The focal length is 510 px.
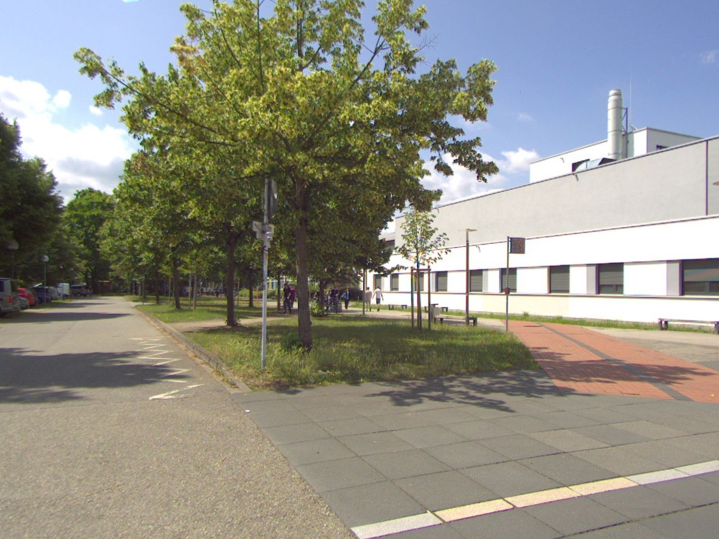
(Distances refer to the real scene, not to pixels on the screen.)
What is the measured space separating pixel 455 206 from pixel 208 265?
20290 mm

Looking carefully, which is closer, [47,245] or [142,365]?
[142,365]

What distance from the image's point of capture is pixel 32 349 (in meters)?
10.9

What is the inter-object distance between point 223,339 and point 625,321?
59.9 feet

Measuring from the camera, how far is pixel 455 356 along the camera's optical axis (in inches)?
363

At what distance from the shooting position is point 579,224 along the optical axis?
30062 mm

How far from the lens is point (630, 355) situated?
10.2 m

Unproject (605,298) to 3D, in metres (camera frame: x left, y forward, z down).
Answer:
(-12.15, 25.96, 1.41)

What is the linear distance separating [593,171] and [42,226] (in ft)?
102

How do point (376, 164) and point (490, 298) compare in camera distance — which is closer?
point (376, 164)

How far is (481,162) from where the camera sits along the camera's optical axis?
969 centimetres

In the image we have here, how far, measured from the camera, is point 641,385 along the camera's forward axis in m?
7.27

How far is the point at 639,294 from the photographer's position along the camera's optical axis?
24.3m

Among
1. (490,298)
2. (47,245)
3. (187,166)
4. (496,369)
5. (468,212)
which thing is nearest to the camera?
(496,369)

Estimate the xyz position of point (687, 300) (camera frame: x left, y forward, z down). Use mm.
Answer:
(-13863, 22366, 1267)

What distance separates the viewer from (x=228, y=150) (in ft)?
27.9

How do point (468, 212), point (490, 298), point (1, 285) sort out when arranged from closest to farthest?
point (1, 285)
point (490, 298)
point (468, 212)

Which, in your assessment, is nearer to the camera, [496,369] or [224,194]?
[496,369]

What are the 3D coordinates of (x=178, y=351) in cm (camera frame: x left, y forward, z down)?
(364, 1008, 158)

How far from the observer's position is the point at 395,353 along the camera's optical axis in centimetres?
997

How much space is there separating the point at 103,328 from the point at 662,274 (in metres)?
22.9

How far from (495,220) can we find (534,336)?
2324cm

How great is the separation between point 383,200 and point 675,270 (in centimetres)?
1818
